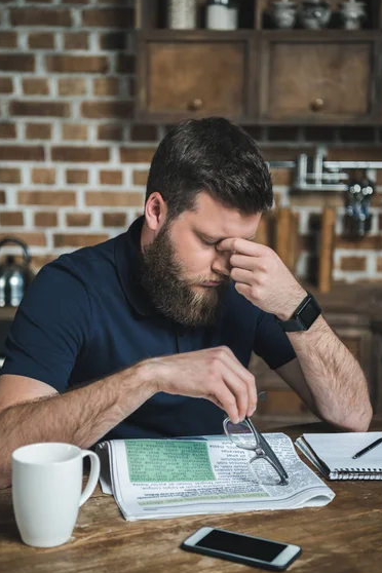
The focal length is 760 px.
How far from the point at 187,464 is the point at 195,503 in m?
0.14

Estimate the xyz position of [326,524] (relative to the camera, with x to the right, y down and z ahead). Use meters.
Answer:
(0.19, 0.33, 1.04)

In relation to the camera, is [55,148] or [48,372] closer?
[48,372]

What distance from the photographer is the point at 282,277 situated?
5.01 ft

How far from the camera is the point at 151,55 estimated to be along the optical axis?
2.89m

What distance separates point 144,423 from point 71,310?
0.28 metres

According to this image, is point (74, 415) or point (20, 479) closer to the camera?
point (20, 479)

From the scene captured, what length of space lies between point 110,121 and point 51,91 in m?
0.27

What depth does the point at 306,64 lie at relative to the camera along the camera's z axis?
290 centimetres

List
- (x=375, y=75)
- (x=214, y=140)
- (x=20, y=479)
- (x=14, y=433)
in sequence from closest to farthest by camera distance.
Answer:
(x=20, y=479) < (x=14, y=433) < (x=214, y=140) < (x=375, y=75)

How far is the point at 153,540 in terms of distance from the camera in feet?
3.19

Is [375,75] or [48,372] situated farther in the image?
[375,75]

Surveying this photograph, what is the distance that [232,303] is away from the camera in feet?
5.65

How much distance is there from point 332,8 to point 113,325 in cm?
205

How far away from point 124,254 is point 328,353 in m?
0.48

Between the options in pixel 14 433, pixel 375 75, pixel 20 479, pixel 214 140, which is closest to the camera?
pixel 20 479

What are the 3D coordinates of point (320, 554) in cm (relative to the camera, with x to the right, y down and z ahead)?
(16, 34, 95)

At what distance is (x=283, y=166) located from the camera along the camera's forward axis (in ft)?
10.4

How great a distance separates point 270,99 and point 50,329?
179cm

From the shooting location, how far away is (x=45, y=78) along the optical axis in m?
3.12

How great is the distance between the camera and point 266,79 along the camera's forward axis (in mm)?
2901

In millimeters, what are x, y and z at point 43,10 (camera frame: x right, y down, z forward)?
(-595, -1114, 3078)

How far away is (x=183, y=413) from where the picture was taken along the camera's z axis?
1.58m
